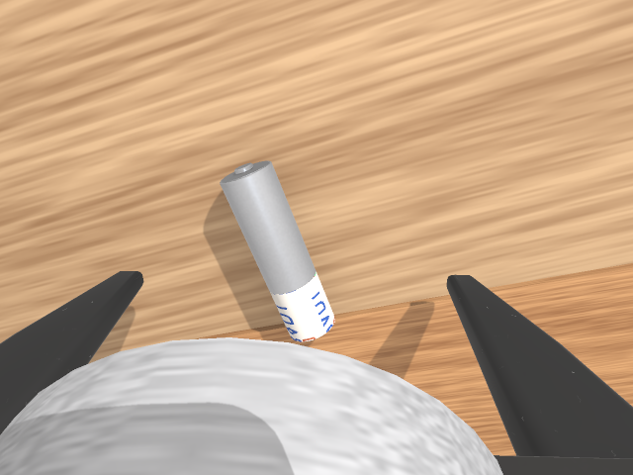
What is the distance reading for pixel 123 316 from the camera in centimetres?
14.2

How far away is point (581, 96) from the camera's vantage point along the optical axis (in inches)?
4.22

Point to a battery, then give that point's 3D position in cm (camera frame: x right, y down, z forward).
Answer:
[279,249], at (-1.0, 0.3, 11.3)

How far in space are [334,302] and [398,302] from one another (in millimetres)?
19

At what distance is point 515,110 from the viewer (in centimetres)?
10.9

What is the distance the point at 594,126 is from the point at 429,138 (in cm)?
4.1

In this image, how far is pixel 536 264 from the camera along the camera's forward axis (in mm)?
126

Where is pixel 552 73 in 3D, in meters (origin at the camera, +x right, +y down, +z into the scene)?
(0.057, -0.039, 0.106)

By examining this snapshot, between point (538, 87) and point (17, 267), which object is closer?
point (538, 87)

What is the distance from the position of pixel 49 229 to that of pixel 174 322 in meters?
0.05

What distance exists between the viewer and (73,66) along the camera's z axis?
0.11m

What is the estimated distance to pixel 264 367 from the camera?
0.133ft

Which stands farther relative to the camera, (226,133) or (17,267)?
(17,267)

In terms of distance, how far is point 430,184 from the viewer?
0.388 feet

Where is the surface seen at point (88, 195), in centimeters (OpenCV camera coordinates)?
(-6.5, -1.2, 12.5)

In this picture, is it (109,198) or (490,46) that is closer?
(490,46)

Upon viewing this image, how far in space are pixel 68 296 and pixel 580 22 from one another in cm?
16.0

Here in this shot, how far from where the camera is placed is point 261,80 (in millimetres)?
110
